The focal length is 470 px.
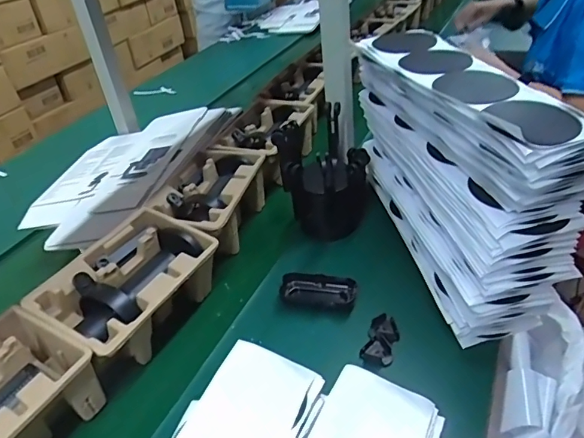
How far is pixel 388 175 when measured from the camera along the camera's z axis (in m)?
0.771

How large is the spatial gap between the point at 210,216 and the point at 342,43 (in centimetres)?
35.9

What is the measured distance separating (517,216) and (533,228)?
0.026 m

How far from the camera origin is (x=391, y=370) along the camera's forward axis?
1.933 ft

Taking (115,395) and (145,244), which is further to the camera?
(145,244)

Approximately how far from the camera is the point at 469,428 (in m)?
0.516

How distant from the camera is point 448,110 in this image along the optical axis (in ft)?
1.783

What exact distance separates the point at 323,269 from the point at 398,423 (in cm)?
29.8

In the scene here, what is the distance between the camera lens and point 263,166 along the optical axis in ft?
2.957

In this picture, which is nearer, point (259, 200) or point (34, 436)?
point (34, 436)

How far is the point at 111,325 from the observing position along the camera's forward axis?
560 mm

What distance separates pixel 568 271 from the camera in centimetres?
54.5

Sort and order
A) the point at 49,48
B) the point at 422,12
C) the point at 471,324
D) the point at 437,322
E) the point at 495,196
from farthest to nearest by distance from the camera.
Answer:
the point at 49,48
the point at 422,12
the point at 437,322
the point at 471,324
the point at 495,196

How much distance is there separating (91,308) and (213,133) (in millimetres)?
476

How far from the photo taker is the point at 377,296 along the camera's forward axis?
67.5 centimetres

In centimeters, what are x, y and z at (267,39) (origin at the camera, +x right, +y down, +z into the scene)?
(-10.4, -75.4, 195.7)

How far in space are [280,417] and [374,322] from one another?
0.200 m

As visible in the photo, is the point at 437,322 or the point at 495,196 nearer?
the point at 495,196

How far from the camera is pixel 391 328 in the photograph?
0.624m

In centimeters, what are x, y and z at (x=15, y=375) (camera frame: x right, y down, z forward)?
(-32.2, 18.3, 54.3)

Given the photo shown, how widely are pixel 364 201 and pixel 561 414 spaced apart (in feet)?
1.565

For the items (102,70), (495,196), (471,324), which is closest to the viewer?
(495,196)

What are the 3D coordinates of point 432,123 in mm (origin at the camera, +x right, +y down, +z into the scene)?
(180, -122, 593)
